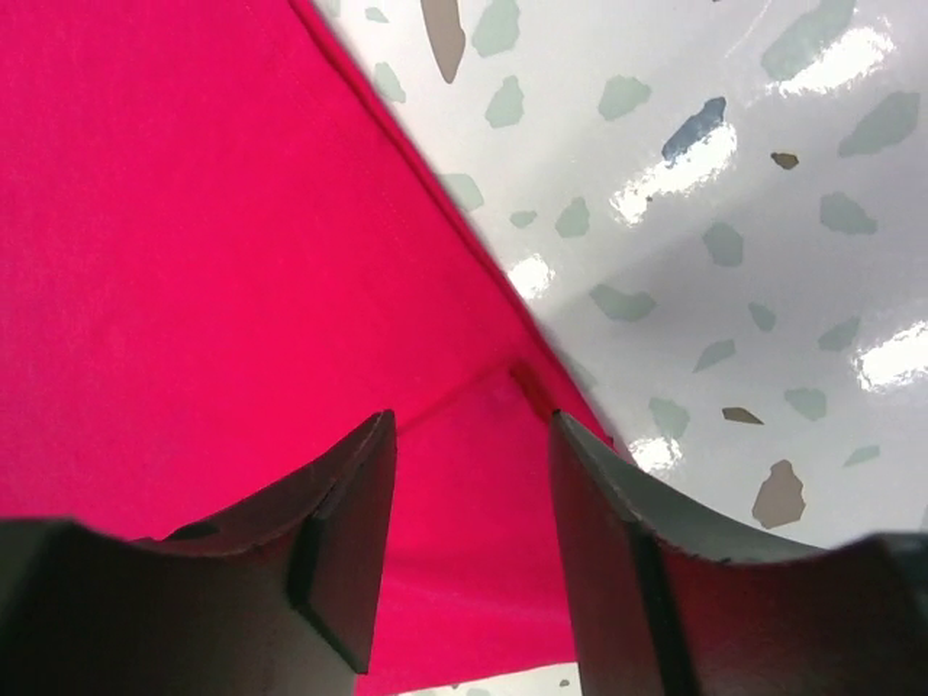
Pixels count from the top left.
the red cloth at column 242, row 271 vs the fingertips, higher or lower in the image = Higher
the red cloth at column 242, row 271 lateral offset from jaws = Left by 9.4 centimeters
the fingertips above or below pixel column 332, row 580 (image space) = Above
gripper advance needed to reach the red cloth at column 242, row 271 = 9.3 centimeters
